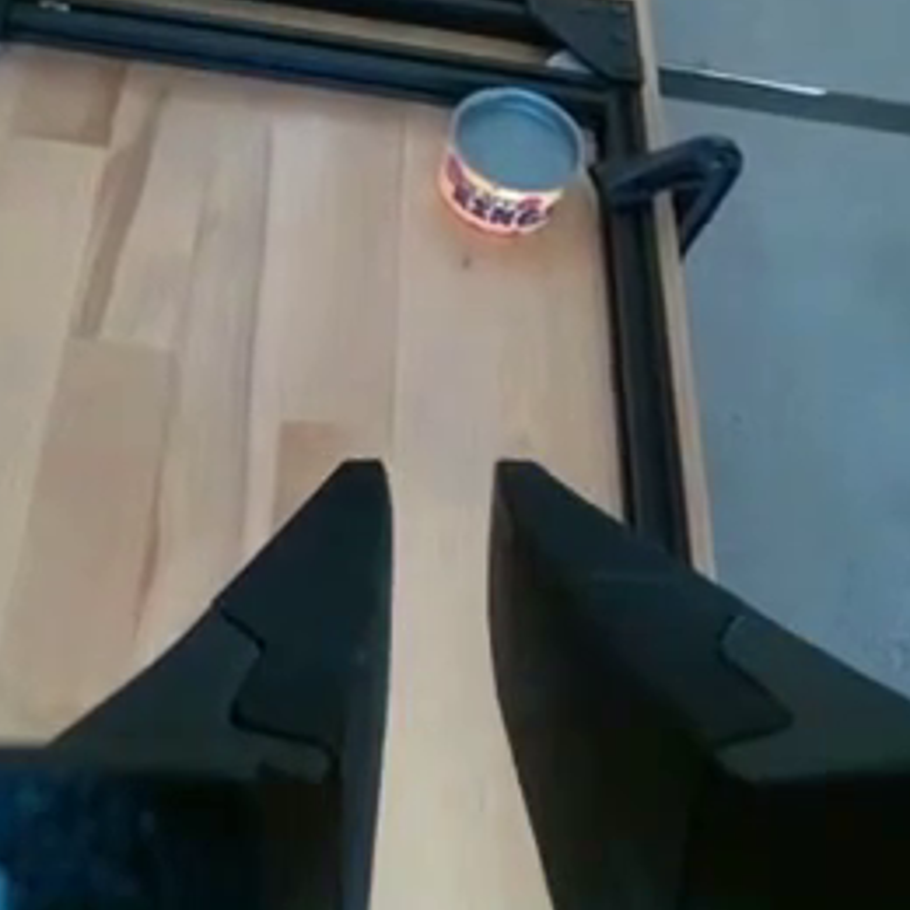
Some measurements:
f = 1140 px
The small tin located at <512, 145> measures 5.8 cm across.
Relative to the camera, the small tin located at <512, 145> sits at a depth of 53.6 cm.
